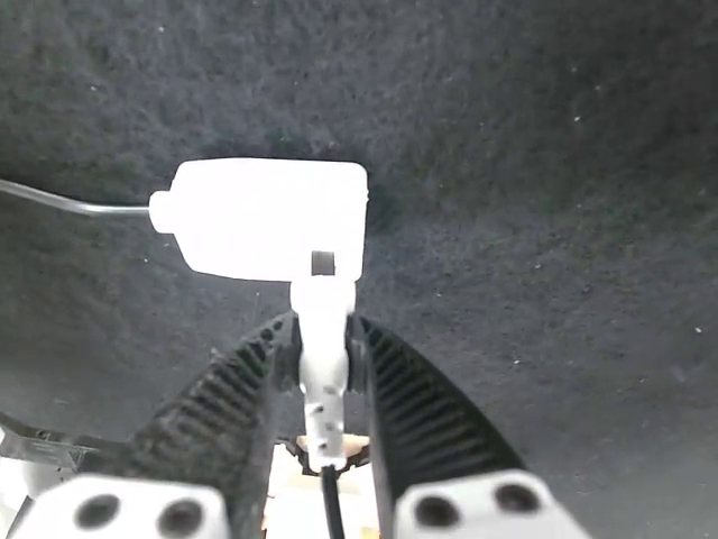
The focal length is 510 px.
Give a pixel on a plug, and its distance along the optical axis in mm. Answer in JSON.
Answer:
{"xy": [323, 393], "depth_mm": 125}

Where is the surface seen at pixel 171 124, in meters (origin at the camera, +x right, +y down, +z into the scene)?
(-0.046, -0.035, 0.128)

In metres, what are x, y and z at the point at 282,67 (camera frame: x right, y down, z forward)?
(-0.016, -0.044, 0.115)

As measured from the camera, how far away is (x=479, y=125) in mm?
121

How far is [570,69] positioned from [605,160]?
0.087 ft

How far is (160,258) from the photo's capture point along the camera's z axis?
0.541 feet

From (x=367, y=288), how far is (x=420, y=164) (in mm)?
50

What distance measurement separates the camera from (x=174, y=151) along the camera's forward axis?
0.440 ft

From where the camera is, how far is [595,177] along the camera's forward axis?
12.9 cm

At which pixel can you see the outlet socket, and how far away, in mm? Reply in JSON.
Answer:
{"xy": [270, 219], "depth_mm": 125}

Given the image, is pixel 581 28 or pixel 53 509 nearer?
pixel 53 509

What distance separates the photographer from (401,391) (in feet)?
0.334

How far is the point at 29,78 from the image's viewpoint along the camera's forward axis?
0.123m

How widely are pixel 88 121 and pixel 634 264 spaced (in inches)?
6.06

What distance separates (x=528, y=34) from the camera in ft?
0.347

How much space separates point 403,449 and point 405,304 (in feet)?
0.278

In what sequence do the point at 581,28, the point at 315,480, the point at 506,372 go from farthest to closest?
1. the point at 315,480
2. the point at 506,372
3. the point at 581,28

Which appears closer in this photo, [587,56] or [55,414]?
[587,56]

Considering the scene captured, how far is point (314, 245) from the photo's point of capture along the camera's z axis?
128 millimetres
